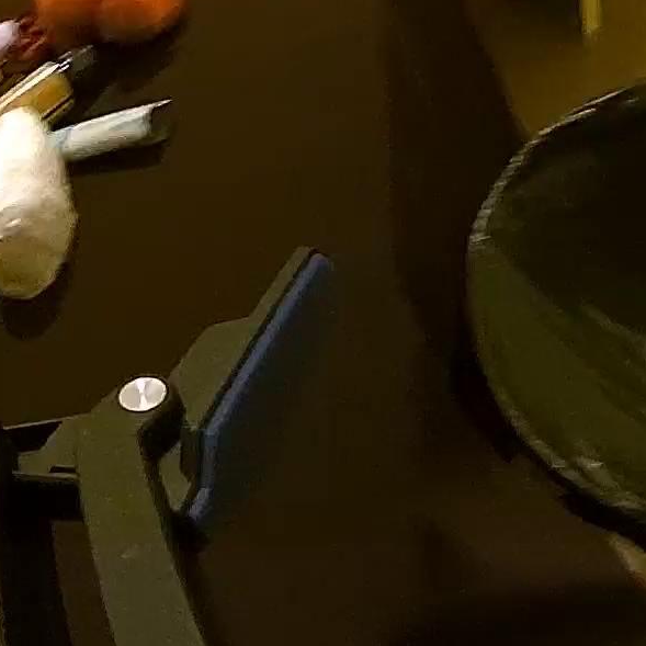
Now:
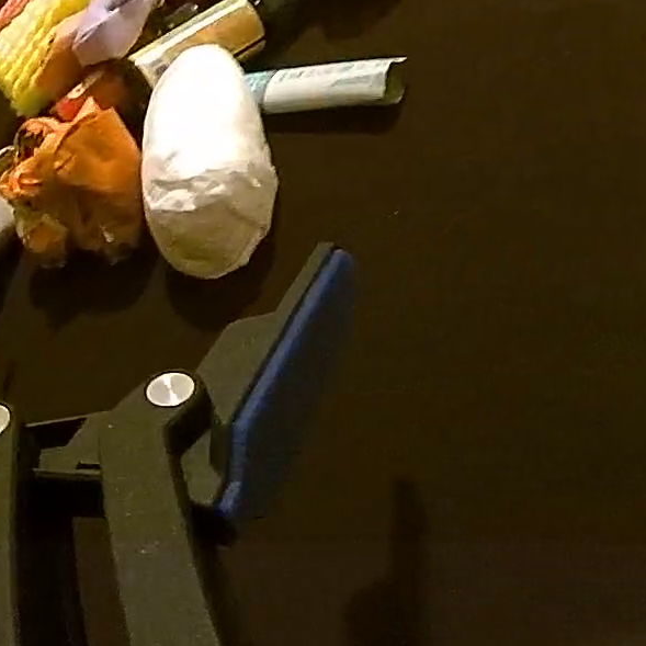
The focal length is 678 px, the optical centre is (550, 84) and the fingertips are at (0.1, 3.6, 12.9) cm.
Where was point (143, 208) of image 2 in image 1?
out of view
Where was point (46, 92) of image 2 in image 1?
out of view
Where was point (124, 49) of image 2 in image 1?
out of view
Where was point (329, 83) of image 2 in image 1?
[108, 130]
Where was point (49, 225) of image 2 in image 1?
out of view
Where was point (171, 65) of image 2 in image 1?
out of view
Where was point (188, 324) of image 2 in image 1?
[15, 338]
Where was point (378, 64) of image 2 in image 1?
[144, 108]
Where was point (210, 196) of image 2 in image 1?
[10, 228]
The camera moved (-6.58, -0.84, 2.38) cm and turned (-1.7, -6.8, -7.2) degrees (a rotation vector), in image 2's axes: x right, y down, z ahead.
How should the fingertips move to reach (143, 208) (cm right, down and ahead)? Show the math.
Match in image 1: out of view, so can't triangulate
Depth by eye ≈ 16.8 cm
Right of the camera ≈ -11.8 cm
Down from the camera ≈ 3.6 cm
Offset = (right, down, depth) − fingertips = (-11.8, 3.6, 16.8) − (0.1, 3.6, 12.9) = (-11.9, 0.0, 3.9) cm
Between the fingers? no
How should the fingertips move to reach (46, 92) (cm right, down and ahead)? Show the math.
Match in image 1: out of view, so can't triangulate
Depth by eye ≈ 20.3 cm
Right of the camera ≈ -18.9 cm
Down from the camera ≈ 0.3 cm
Offset = (right, down, depth) − fingertips = (-18.9, 0.3, 20.3) − (0.1, 3.6, 12.9) = (-19.0, -3.3, 7.4) cm
Between the fingers? no
